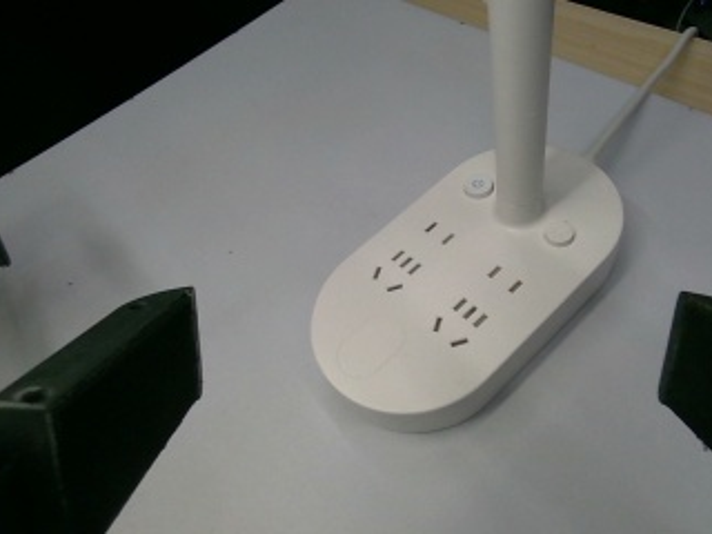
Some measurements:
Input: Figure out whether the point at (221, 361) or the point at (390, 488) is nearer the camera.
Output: the point at (390, 488)
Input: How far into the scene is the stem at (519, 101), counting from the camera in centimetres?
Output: about 18.4 centimetres
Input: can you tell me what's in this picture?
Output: a white oval base with power sockets, two round buttons and an upright post sits on a pale tabletop, with dark gripper fingers at the sides.
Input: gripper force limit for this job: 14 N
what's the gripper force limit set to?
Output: 14 N
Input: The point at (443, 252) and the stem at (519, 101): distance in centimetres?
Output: about 8.5 centimetres
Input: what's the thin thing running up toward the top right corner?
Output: it's a pale power cord coming out of the back of the white base.
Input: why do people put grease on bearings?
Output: grease cuts friction and wear so the bearing turns smoothly and lasts longer.
